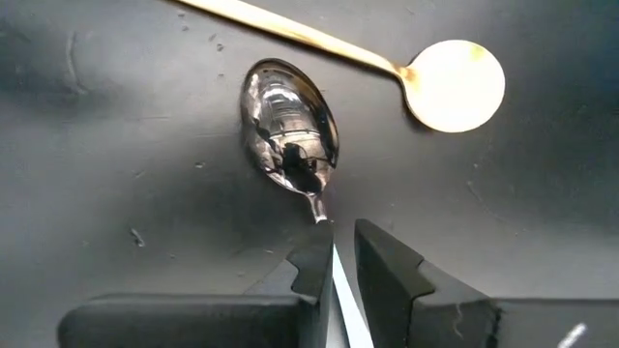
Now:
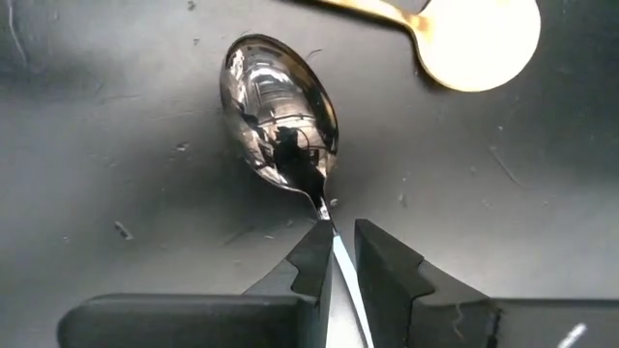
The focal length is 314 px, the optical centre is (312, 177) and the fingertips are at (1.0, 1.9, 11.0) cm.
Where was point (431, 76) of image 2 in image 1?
[417, 118]
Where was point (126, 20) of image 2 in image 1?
[163, 56]
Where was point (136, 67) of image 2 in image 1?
[167, 94]
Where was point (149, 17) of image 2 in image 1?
[183, 55]
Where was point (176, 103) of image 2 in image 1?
[198, 127]
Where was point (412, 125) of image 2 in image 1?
[401, 159]
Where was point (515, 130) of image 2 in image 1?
[489, 168]
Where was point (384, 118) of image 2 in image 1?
[377, 152]
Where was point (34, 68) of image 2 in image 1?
[81, 90]
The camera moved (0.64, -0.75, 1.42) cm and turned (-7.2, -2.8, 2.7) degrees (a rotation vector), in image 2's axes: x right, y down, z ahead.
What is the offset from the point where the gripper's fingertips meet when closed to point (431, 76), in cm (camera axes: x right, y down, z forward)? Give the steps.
Match in image 1: (417, 118)
Lens distortion: small
With the camera's turn undone = (417, 118) rotated by (7.2, 2.8, -2.7) degrees = (434, 69)
Disparity in y = 69 − 76 = -7 px, too small to triangulate
Depth by eye ≈ 12.0 cm
Right of the camera = (x − centre x) × depth ÷ focal length = (431 − 312) × 12.0 ÷ 314 = 4.5 cm
Down from the camera = (y − centre y) × depth ÷ focal length = (76 − 177) × 12.0 ÷ 314 = -3.9 cm
Offset = (right, down, depth) − fingertips = (4.5, -3.9, 12.0) − (1.0, 1.9, 11.0) = (3.5, -5.8, 1.0) cm
Would closing now pinch that exact spot? no
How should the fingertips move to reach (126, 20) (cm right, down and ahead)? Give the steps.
Match in image 1: (163, 56)
Lens distortion: small
With the camera's turn undone = (163, 56) rotated by (7.2, 2.8, -2.7) degrees = (167, 19)
Disparity in x = 167 − 126 = 41 px
Pixels from centre = 167 − 312 = -145 px
Depth = (focal length × move right − pixels from centre × move ahead) ÷ disparity = (314 × 0.64 − (-145) × 1.42) ÷ 41 = (200.96 − (-205.9)) ÷ 41 = 406.86 ÷ 41 = 9.9 cm
Right of the camera = (x − centre x) × depth ÷ focal length = (126 − 312) × 9.9 ÷ 314 = -5.9 cm
Down from the camera = (y − centre y) × depth ÷ focal length = (20 − 177) × 9.9 ÷ 314 = -5.0 cm
Offset = (right, down, depth) − fingertips = (-5.9, -5.0, 9.9) − (1.0, 1.9, 11.0) = (-6.9, -6.9, -1.1) cm
Would closing now pinch that exact spot? no
